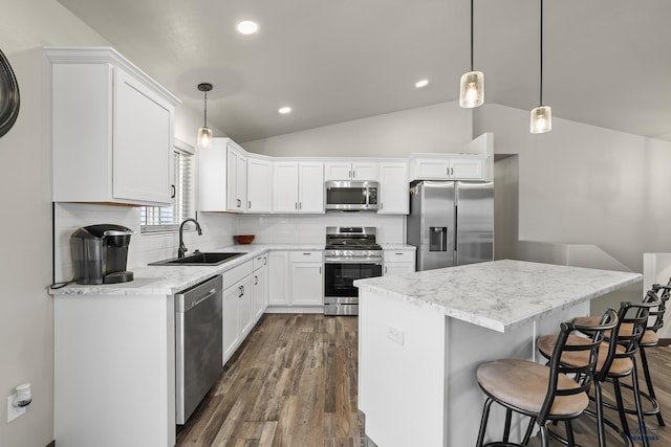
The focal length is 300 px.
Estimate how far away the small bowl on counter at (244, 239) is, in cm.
435.0
